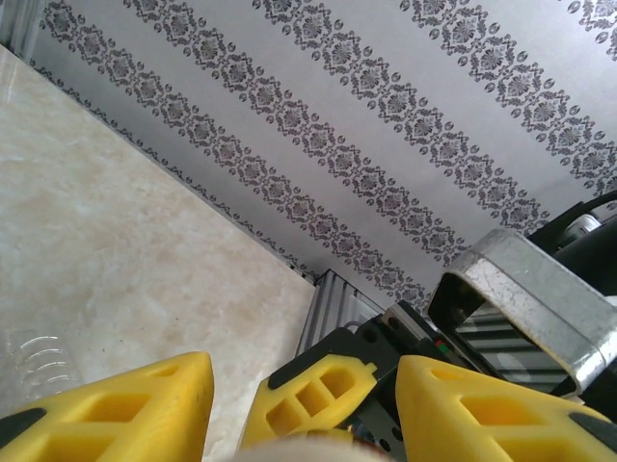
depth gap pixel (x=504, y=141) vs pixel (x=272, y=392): 470 mm
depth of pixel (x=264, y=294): 644 mm
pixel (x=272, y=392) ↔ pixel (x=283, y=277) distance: 562 mm
